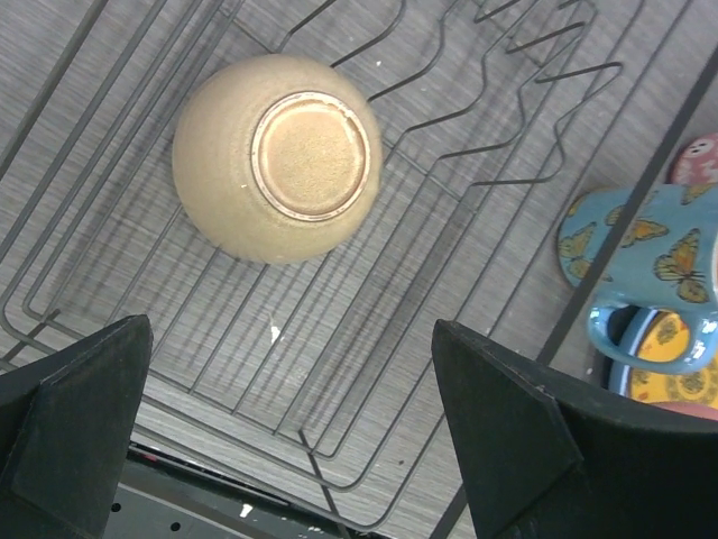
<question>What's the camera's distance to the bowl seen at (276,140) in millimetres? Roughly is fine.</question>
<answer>213 mm</answer>
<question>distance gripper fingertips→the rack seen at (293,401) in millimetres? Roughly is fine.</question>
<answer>168 mm</answer>
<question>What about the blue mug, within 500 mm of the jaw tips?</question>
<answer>Yes</answer>
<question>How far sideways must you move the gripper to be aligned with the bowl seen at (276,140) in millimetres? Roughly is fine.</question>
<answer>Left 6 mm</answer>
